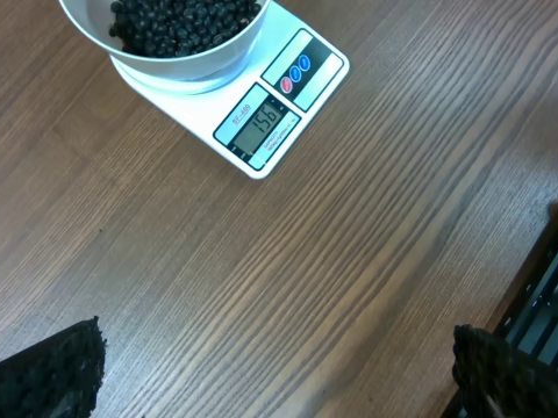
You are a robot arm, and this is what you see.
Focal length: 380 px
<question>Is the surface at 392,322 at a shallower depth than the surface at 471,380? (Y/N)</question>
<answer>N</answer>
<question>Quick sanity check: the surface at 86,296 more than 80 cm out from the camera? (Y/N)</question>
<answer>N</answer>
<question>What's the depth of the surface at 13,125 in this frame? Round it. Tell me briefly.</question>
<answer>36 cm, roughly.</answer>
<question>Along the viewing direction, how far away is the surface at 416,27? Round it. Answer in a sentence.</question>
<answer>It's about 39 cm away.</answer>
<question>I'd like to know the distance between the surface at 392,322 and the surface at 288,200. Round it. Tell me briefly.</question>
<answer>15 cm</answer>
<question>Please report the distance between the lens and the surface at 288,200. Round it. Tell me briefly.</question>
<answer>Somewhere near 36 cm.</answer>
